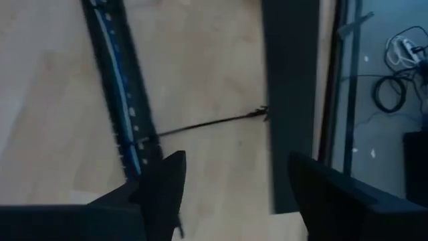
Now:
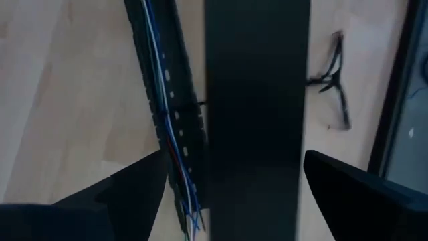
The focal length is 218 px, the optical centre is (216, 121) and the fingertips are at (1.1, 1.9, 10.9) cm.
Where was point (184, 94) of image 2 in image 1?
[145, 128]
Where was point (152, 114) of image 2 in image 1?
[118, 145]
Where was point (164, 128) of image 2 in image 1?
[129, 158]
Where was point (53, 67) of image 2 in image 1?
[28, 108]
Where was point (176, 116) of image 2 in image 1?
[140, 146]
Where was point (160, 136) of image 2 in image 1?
[125, 165]
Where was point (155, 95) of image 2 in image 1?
[121, 129]
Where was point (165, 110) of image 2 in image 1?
[130, 142]
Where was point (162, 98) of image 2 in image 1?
[127, 132]
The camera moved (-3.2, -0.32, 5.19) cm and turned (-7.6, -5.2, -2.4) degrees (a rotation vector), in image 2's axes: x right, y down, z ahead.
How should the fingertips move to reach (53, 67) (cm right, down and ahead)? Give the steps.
Match in image 1: (28, 108)
Lens distortion: small
Without the rotation = (28, 108) rotated by (7.6, 5.2, 2.4) degrees = (58, 73)
Disparity in y = 73 - 67 = 6 px, too small to triangulate
Depth ≈ 24.6 cm
Right of the camera ≈ -18.8 cm
Down from the camera ≈ -6.2 cm
From the fingertips = (right, down, depth) - fingertips = (-18.8, -6.2, 24.6) - (1.1, 1.9, 10.9) = (-19.9, -8.1, 13.7) cm
Between the fingers? no
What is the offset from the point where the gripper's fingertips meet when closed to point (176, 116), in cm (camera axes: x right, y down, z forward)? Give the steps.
Match in image 1: (140, 146)
Lens distortion: small, but there's too little parallax to triangulate reliably
Depth ≈ 27.4 cm
Right of the camera = (x - centre x) * depth / focal length = (176 - 216) * 27.4 / 218 = -5.0 cm
Down from the camera = (y - centre y) * depth / focal length = (116 - 121) * 27.4 / 218 = -0.6 cm
From the fingertips = (right, down, depth) - fingertips = (-5.0, -0.6, 27.4) - (1.1, 1.9, 10.9) = (-6.1, -2.5, 16.5) cm
Between the fingers? no
